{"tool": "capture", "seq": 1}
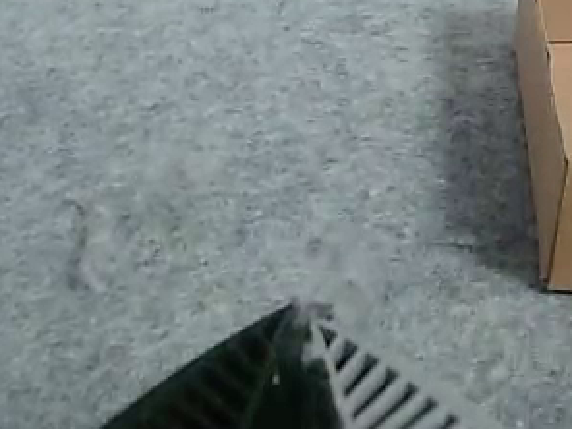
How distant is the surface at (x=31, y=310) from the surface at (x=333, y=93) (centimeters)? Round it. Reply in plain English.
Roughly 15 cm.
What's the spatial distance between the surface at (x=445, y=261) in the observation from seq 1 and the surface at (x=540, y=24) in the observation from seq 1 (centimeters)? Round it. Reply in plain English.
Around 9 cm, point to point.
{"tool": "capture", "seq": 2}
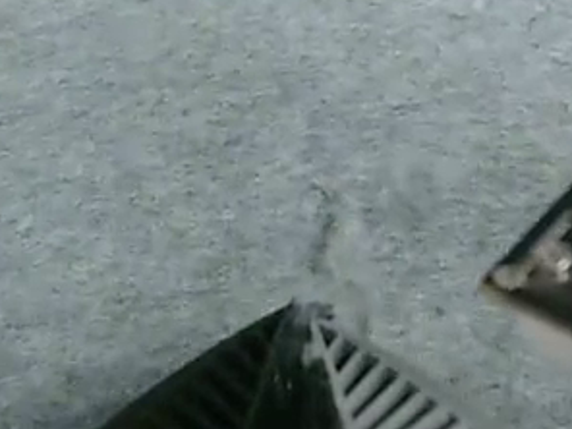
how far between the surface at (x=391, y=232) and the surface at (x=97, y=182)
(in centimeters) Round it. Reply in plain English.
Looks like 12 cm.
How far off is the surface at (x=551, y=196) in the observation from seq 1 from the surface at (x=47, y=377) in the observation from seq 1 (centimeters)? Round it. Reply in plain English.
roughly 16 cm
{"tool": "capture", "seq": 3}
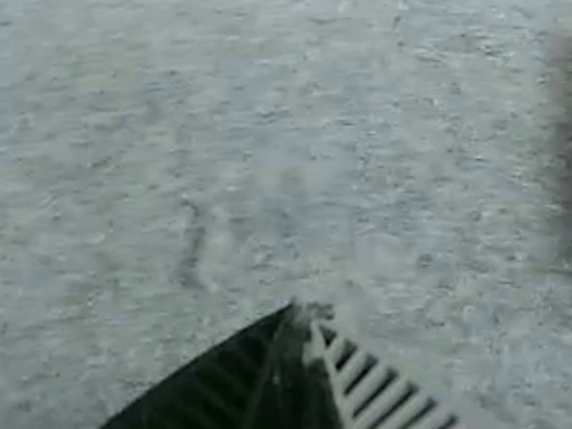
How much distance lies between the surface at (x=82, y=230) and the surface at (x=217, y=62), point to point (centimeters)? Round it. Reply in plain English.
It comes to 12 cm.
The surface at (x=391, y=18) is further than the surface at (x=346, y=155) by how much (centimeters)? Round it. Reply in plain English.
8 cm, approximately.
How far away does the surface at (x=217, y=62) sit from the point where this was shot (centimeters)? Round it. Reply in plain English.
Roughly 40 cm.
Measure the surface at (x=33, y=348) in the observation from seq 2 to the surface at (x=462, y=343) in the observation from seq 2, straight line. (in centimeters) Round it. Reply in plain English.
It comes to 13 cm.
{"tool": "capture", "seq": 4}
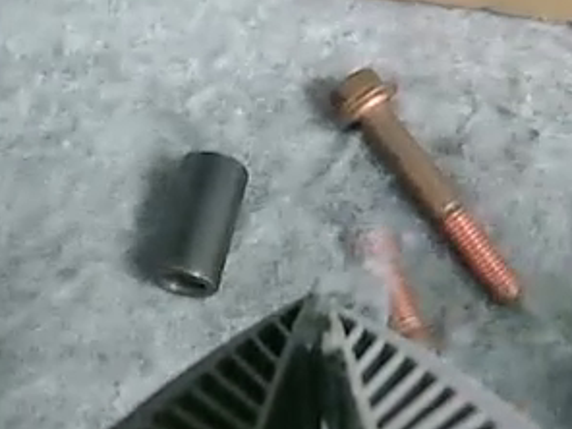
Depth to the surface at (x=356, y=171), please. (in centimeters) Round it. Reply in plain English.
24 cm.
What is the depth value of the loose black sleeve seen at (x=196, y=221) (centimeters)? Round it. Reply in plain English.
I'd say 21 cm.
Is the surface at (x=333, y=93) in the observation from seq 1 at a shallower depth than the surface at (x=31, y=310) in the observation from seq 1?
no
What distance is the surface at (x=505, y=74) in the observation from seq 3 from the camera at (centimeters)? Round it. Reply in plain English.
Estimated at 37 cm.
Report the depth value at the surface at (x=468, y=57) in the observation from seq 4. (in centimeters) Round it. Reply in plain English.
About 26 cm.
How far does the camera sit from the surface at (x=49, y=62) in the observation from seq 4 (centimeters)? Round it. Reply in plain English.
Looks like 24 cm.
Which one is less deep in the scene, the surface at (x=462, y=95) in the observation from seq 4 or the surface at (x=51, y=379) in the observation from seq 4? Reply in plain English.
The surface at (x=51, y=379) in the observation from seq 4 is closer to the camera.
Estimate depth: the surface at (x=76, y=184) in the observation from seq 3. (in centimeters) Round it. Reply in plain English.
34 cm from the camera.
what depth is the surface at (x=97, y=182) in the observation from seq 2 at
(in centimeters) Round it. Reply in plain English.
The surface at (x=97, y=182) in the observation from seq 2 sits about 34 cm away.
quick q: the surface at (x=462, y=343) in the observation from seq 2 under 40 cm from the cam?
yes
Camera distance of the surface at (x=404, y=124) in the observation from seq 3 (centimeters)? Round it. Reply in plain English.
Looks like 35 cm.
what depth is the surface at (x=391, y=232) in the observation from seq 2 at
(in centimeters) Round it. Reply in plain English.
Close to 30 cm.
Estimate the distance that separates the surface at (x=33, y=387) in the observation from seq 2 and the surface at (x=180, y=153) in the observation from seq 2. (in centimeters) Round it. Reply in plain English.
Just about 12 cm.
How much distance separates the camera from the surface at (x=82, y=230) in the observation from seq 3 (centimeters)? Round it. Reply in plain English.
It's 32 cm away.
